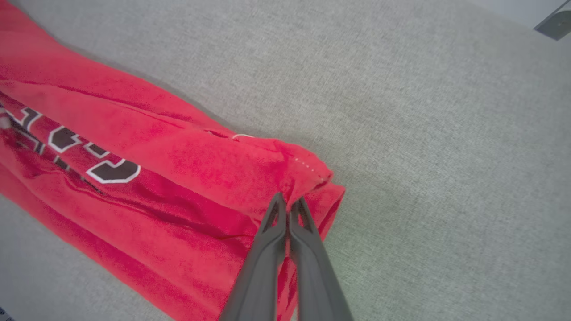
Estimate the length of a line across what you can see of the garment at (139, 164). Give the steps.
Physical size ≈ 13.2 cm
Opposite edges: (92, 259), (174, 95)
Apparent size = sqrt((174 - 92)^2 + (259 - 95)^2) = 183 px
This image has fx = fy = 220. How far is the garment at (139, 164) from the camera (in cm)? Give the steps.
Distance from the camera = focal length * physical size / apparent size = 220 * 13.2 / 183 = 15.9 cm
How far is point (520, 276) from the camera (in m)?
0.147
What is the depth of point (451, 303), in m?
0.146
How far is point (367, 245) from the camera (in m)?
0.155
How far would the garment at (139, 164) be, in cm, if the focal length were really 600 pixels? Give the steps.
Distance from the camera = focal length * physical size / apparent size = 600 * 13.2 / 183 = 43.3 cm
